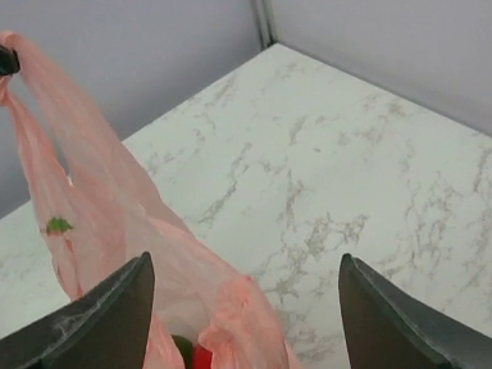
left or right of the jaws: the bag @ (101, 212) The bag @ (101, 212)? left.
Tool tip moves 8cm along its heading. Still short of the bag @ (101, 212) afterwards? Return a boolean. true
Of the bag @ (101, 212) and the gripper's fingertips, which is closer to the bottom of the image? The gripper's fingertips are nearer the bottom of the image than the bag @ (101, 212).
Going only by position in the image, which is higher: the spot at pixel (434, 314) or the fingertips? In the image, the fingertips appear higher than the spot at pixel (434, 314).
